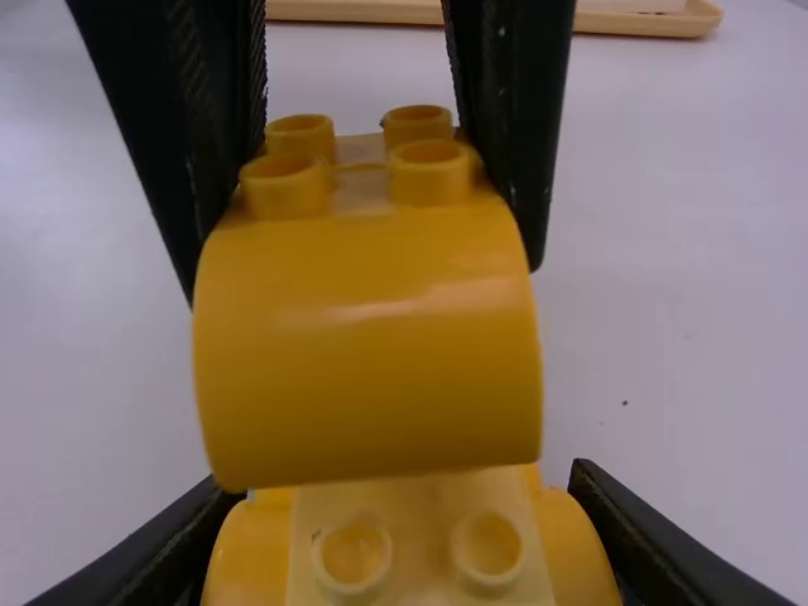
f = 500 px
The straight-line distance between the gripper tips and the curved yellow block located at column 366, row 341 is 6 centimetres.
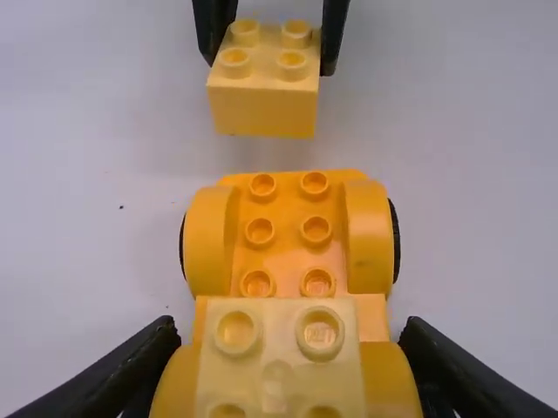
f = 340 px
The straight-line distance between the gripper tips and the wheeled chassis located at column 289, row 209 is 4 centimetres.
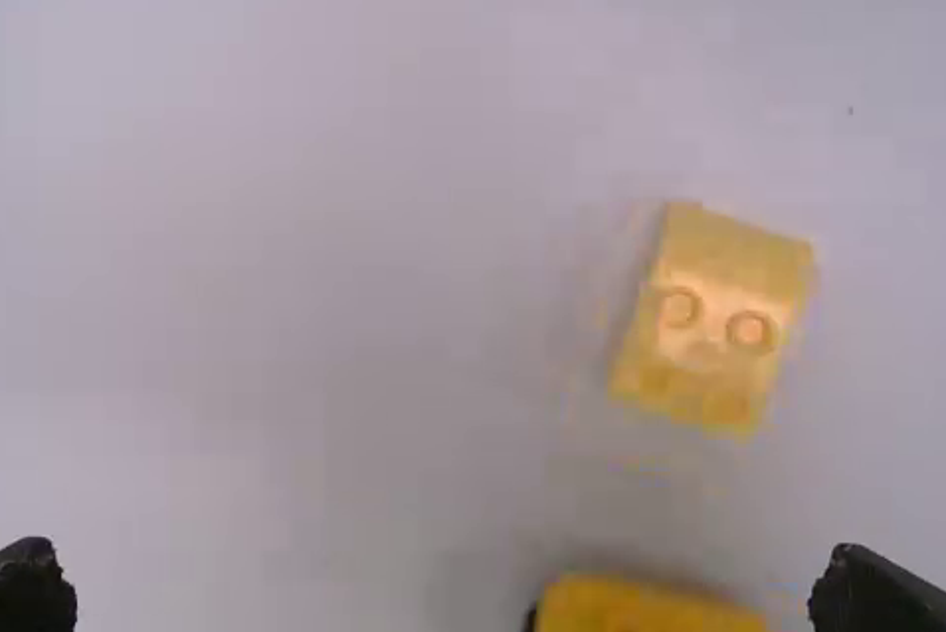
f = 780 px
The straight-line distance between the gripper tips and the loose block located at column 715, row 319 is 8 centimetres.
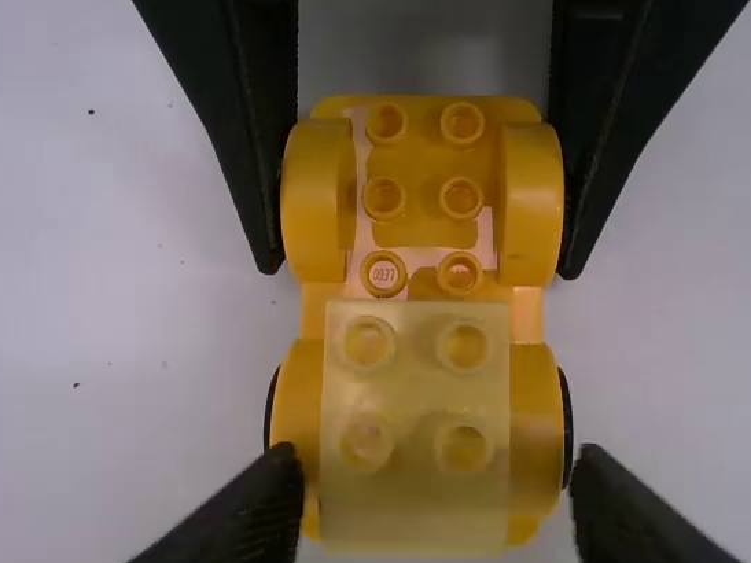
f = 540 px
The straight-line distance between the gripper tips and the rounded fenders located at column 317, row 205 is 5 centimetres.
